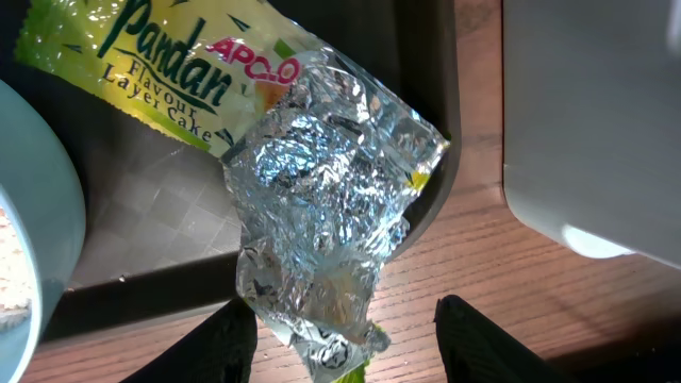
Operator: Work out how far the bowl near (40, 193) is from the camera's viewpoint. Use centimetres.
Robot: 8.5 cm
Operator: What about the yellow-green snack wrapper near (189, 63), within 3 cm of the jaw tips? (Y/N)
Robot: N
Operator: How far must the jaws travel forward to reach the level of the crinkled wrapper near (332, 163)? Use centimetres.
Robot: 1.7 cm
Operator: Need the left-right offset of the crinkled wrapper near (332, 163) wrt the fingertips. Use centimetres.
Robot: 0.2 cm left
